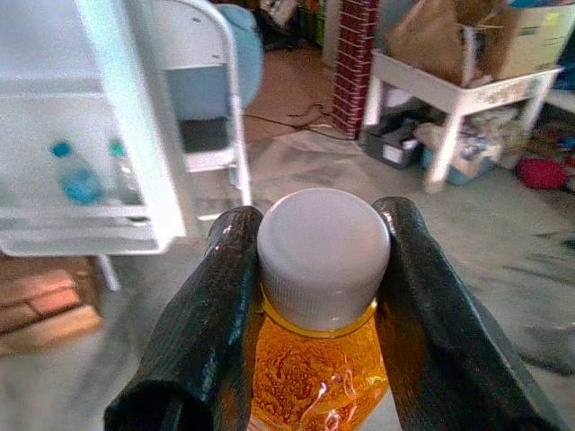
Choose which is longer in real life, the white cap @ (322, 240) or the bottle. the bottle
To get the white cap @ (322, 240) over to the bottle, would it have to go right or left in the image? left
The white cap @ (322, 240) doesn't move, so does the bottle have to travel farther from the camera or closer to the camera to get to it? closer
